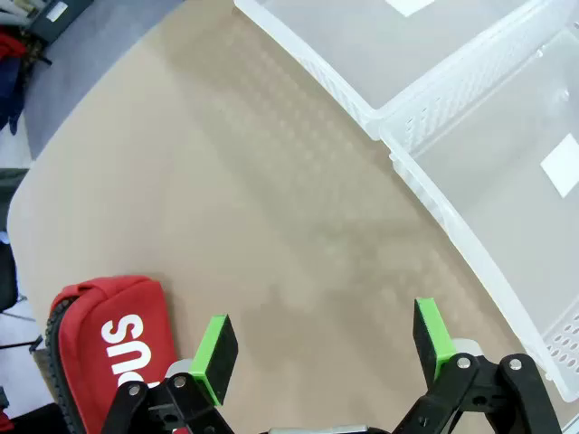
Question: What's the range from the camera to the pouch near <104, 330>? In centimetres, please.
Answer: 21.6 cm

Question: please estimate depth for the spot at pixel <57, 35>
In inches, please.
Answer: 70.2 in

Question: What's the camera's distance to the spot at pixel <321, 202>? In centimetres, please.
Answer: 25.2 cm

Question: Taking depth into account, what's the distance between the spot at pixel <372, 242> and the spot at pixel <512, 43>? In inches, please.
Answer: 7.5 in

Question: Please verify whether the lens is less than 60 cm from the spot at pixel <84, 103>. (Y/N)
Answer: Y

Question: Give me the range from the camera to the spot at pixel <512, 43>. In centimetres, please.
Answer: 17.7 cm

